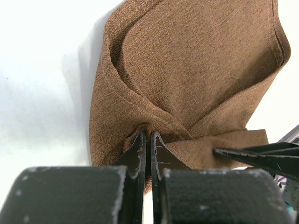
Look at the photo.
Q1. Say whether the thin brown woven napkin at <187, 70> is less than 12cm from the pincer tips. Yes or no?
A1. Yes.

